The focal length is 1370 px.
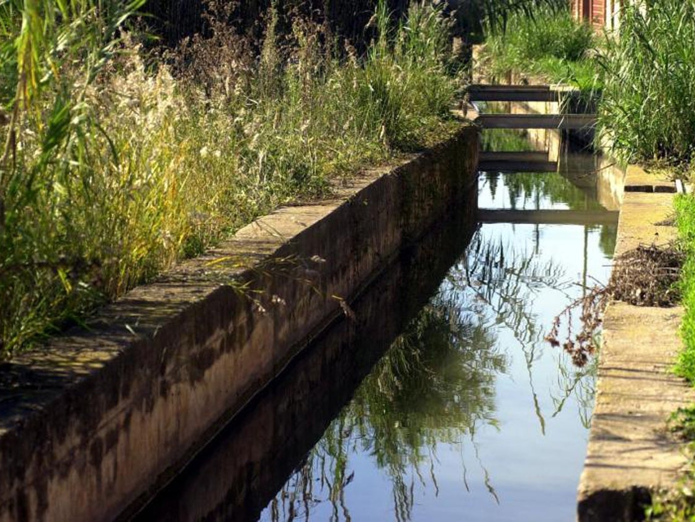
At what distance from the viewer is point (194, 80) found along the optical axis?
11.7 metres

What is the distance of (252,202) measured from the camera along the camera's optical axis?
8.95 m

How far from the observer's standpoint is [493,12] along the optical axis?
17.8 m

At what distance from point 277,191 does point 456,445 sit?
3033 mm

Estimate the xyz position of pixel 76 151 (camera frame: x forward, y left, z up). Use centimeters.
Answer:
(612, 121, 49)

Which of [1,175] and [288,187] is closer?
[1,175]

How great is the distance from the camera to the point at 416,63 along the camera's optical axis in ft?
47.2

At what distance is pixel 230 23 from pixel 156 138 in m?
7.47

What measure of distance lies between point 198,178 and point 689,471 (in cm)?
470

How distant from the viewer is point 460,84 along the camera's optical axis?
51.5 ft

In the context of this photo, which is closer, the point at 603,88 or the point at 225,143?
the point at 225,143

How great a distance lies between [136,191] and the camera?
6418 millimetres

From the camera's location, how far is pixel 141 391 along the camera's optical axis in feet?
18.8

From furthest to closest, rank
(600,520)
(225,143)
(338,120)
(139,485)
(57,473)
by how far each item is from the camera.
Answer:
(338,120)
(225,143)
(139,485)
(57,473)
(600,520)

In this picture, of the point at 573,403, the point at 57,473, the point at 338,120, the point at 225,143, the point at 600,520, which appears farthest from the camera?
the point at 338,120

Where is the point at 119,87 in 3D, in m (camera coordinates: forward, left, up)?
(7.17, 1.19, 0.90)

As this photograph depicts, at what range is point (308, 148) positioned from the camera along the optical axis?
10.2m

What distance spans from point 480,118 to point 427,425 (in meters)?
10.5

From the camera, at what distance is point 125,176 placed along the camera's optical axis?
6.72m

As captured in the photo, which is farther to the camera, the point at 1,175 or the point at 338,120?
the point at 338,120

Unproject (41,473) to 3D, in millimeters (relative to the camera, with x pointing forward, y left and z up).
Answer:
(4785, 1068, -741)

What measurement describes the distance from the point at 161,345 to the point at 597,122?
826 centimetres

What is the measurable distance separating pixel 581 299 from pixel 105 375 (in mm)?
3093
